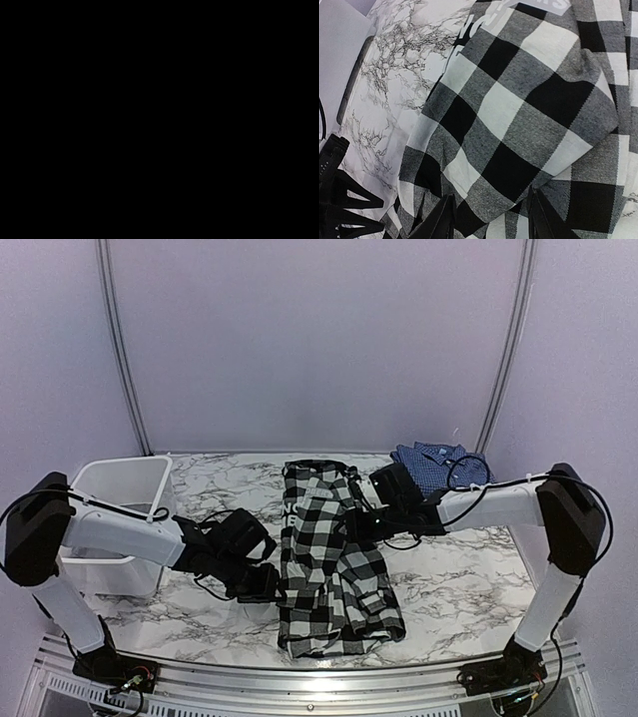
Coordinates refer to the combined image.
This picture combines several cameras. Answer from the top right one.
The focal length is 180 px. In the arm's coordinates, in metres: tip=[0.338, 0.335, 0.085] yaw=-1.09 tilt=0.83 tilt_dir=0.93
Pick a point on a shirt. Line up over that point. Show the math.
Shirt: at (532, 106)
Going straight down, the gripper lands at: (511, 190)
Gap right in the image ≈ 0.022 m
Gap up in the image ≈ 0.061 m
Image right, in the arm's axes = (cos(yaw), sin(yaw)) = (cos(-1.09), sin(-1.09)) = (0.462, -0.887)
Image up, in the arm's axes = (-sin(yaw), cos(yaw)) = (0.887, 0.462)
Move = gap right × image right + gap up × image up = 0.022 × (0.462, -0.887) + 0.061 × (0.887, 0.462) = (0.064, 0.009) m
Target = tip + move = (0.338, 0.335) + (0.064, 0.009) = (0.402, 0.344) m
Length of the move = √(0.064² + 0.009²) = 0.065 m
Lined up before the move (within 0.02 m)? 0.065 ≥ 0.02, so no
